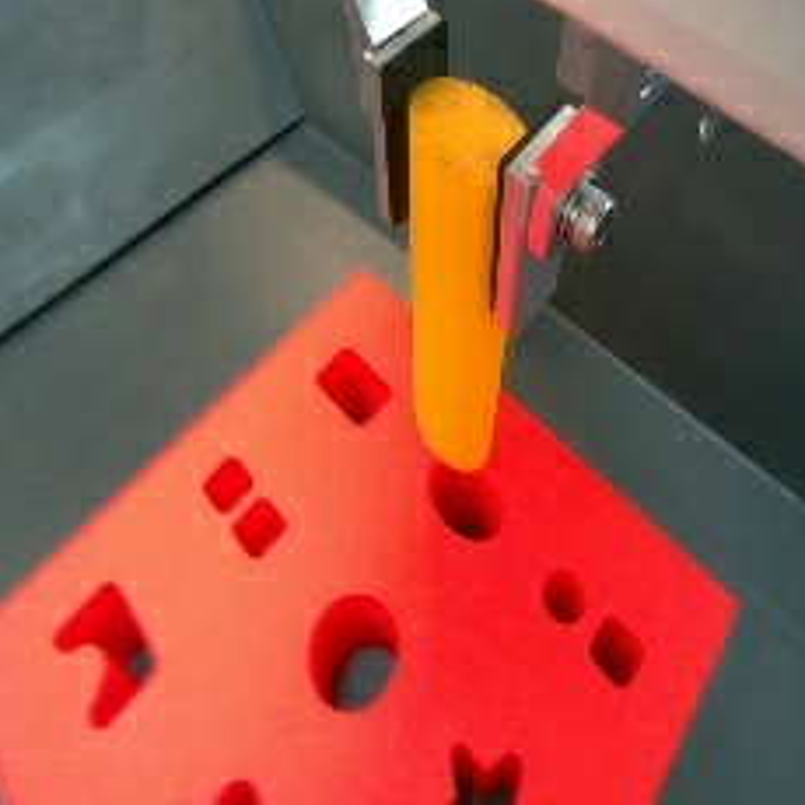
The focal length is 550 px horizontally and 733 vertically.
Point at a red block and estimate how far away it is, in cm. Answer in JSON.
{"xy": [190, 645], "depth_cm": 21.9}
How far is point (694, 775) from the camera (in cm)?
23.7
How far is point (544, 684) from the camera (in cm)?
21.0
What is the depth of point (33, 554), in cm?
29.3
